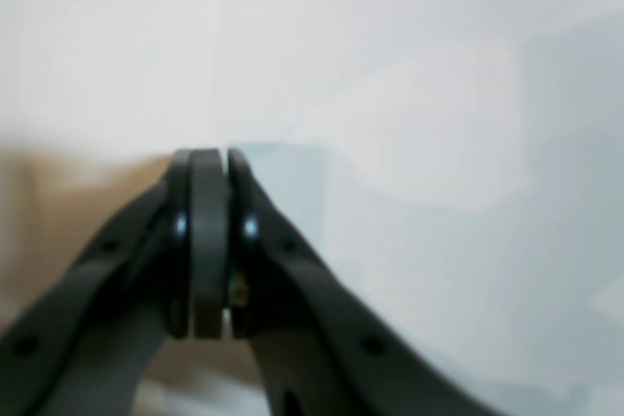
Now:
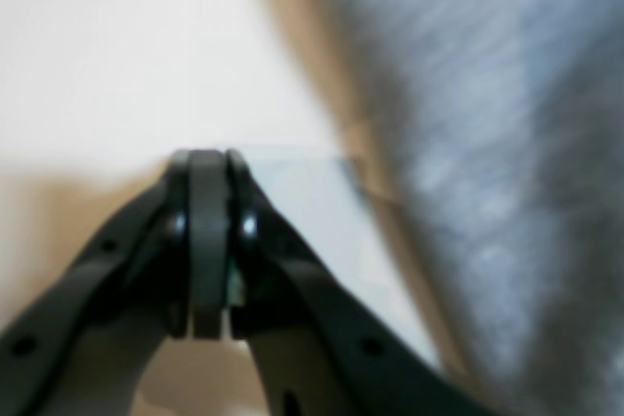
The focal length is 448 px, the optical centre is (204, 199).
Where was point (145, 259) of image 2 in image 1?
on the gripper
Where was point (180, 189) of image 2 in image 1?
on the gripper
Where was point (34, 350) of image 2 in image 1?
on the gripper
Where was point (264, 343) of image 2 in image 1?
on the gripper
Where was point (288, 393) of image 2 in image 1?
on the gripper
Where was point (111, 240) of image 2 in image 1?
on the gripper
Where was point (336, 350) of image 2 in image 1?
on the gripper
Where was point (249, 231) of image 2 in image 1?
on the gripper
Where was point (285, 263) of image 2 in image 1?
on the gripper
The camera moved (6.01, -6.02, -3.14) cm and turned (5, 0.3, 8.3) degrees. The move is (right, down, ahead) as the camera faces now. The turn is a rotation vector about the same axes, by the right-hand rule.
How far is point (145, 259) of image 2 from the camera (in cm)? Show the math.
Match in image 1: it moves with the camera, so can't triangulate
Estimated depth ≈ 8.6 cm
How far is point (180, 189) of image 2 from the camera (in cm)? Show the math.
Match in image 1: it moves with the camera, so can't triangulate
Estimated depth ≈ 10.3 cm
